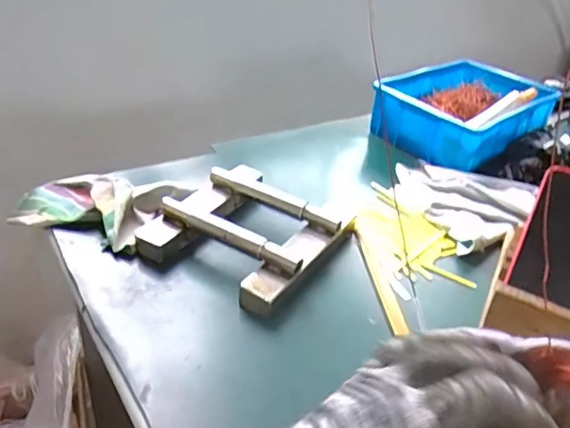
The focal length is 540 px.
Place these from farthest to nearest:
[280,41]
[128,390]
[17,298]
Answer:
[280,41]
[17,298]
[128,390]

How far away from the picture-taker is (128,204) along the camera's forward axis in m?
0.619

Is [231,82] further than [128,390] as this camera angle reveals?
Yes

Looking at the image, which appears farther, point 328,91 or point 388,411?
point 328,91

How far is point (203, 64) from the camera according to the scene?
1485 mm

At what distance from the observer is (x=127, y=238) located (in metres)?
0.583

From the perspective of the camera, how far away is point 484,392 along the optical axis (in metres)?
0.206

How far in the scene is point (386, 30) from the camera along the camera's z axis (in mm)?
1683

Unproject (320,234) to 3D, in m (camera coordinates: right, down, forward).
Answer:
(0.040, 0.024, 0.609)

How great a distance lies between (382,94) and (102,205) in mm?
468

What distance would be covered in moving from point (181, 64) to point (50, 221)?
0.968 m

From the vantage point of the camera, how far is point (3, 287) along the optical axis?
45.97 inches

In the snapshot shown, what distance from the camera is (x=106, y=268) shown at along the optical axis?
22.60 inches

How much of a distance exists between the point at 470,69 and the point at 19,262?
3.280 ft

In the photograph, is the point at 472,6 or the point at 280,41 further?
the point at 472,6

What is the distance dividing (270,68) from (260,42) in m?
0.074

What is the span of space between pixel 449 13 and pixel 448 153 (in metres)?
1.082

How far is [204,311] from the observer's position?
0.530 metres

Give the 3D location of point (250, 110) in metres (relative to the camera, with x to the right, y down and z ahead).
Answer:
(-0.104, -0.311, 1.622)

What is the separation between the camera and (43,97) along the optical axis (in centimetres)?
138.3

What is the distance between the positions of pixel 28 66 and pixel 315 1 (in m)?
0.714

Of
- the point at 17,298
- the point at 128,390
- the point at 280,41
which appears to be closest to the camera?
the point at 128,390

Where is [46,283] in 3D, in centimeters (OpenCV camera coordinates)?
(-51.7, 15.1, 116.3)
